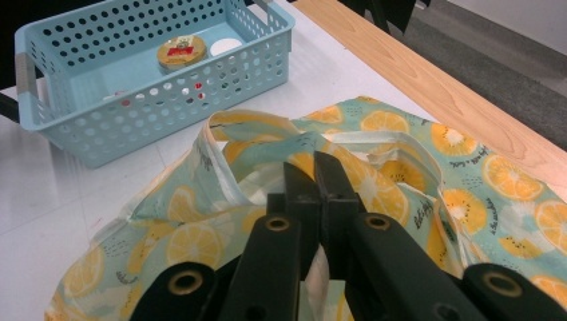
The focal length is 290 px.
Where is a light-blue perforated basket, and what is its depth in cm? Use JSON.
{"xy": [117, 103], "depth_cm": 28.4}
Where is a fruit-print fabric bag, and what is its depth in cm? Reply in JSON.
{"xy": [480, 214], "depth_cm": 26.6}
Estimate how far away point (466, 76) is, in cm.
130.4
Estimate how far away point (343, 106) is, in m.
0.35
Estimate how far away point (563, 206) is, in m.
0.26
